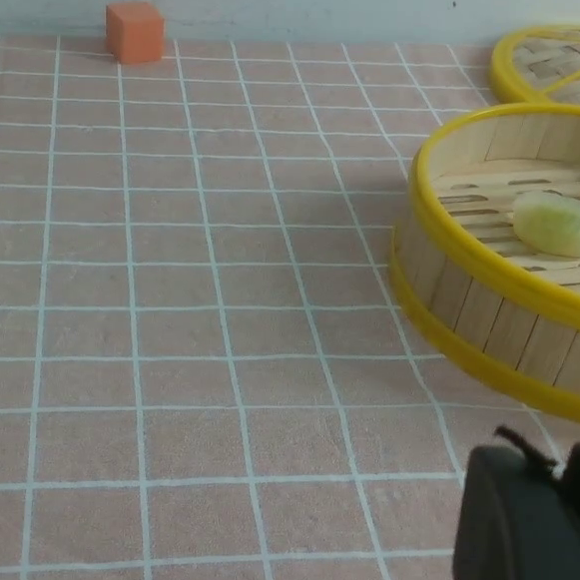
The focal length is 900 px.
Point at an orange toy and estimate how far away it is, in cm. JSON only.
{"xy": [134, 21], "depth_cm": 67.6}
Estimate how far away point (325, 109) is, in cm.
67.5
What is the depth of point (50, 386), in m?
0.426
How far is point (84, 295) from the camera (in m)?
0.480
